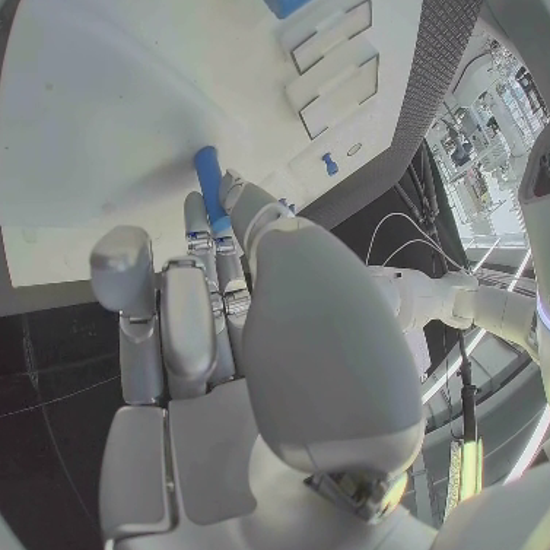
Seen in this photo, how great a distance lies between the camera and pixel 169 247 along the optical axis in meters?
0.221

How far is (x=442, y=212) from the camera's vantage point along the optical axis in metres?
1.138

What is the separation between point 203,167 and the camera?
0.115m

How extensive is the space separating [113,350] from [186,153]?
0.788m

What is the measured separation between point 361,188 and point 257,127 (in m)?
0.394

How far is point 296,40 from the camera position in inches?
3.00

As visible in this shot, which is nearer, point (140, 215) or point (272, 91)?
point (272, 91)

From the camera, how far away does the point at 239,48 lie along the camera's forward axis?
0.074 meters

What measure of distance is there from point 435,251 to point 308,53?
810 mm

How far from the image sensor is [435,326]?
42.20 inches

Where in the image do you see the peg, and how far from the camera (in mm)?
(207,188), 116 mm

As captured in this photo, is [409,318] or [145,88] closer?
[145,88]

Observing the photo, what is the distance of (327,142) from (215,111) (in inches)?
5.18

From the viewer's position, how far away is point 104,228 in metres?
0.122

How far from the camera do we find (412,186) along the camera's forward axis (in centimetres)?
66.2

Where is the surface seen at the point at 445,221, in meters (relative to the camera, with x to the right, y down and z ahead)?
(1.294, -0.303, 1.141)

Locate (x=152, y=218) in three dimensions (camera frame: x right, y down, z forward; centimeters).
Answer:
(-11.0, -4.0, 15.4)

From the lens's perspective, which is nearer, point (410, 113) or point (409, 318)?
point (410, 113)
